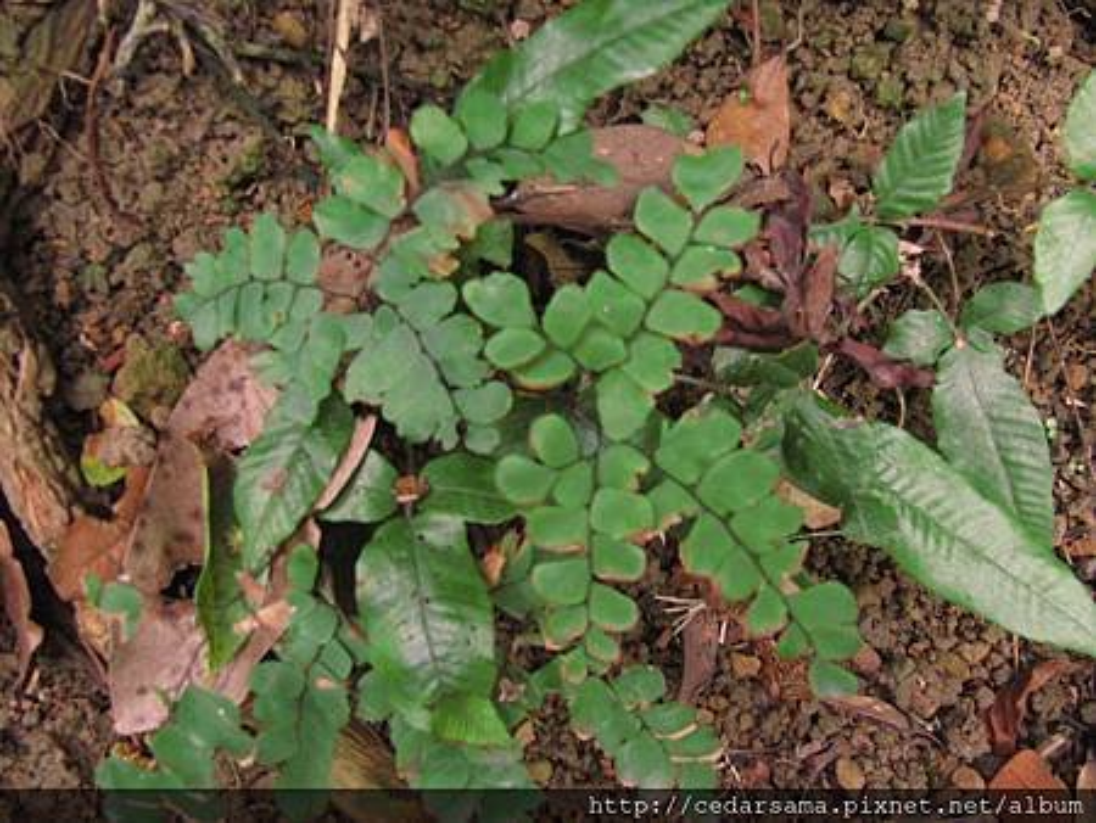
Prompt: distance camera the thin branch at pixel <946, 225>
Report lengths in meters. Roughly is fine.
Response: 0.67

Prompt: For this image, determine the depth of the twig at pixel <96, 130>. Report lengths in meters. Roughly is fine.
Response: 0.65

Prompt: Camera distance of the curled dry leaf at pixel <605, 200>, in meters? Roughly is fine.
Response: 0.63

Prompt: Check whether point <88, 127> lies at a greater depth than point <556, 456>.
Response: Yes

